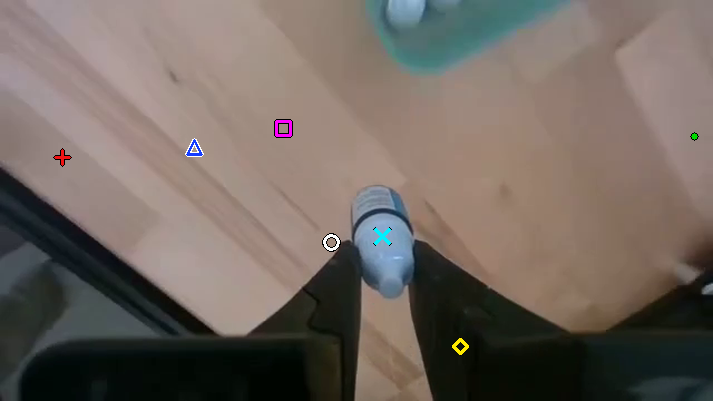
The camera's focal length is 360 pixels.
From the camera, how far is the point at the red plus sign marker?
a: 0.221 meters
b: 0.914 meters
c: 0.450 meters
a: 0.221 meters
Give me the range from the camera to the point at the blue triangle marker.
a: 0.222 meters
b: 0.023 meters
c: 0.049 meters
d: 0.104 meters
a: 0.222 meters
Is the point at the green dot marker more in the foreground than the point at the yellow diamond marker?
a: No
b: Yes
a: No
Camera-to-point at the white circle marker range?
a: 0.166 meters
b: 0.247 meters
b: 0.247 meters
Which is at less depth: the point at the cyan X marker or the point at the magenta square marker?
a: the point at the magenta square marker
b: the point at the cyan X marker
b: the point at the cyan X marker
